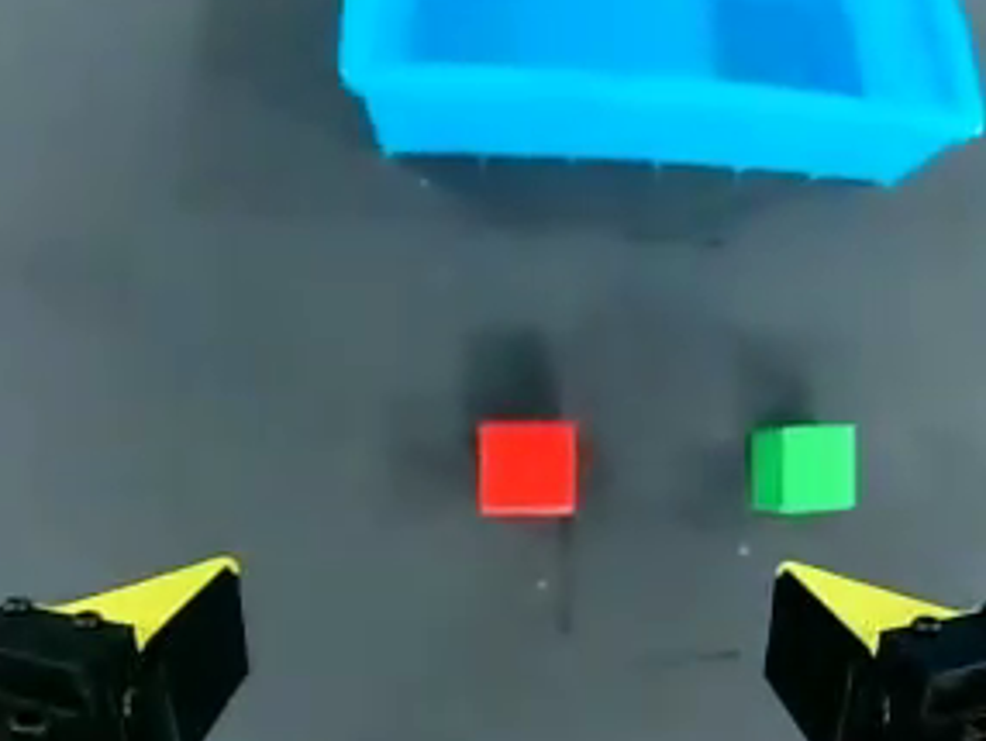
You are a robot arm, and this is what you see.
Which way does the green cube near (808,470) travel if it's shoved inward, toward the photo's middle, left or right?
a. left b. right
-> a. left
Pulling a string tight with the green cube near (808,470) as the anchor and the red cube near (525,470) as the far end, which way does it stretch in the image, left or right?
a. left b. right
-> a. left
